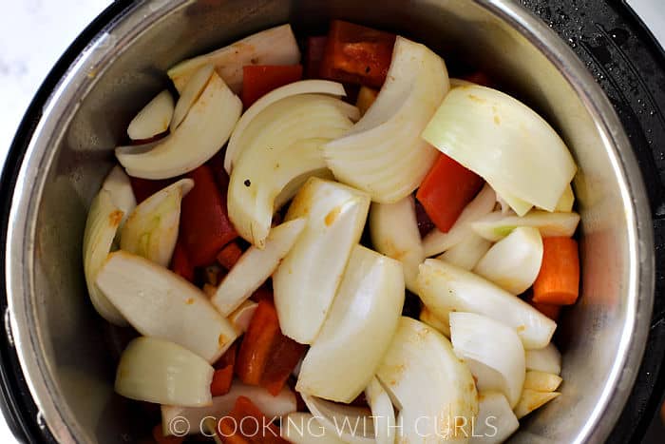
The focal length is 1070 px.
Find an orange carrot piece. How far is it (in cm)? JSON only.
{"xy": [558, 273], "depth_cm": 37.7}
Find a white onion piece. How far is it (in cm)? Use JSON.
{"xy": [394, 128], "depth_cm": 37.7}
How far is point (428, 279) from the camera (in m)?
0.38
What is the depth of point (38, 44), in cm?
41.0
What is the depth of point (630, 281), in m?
0.35
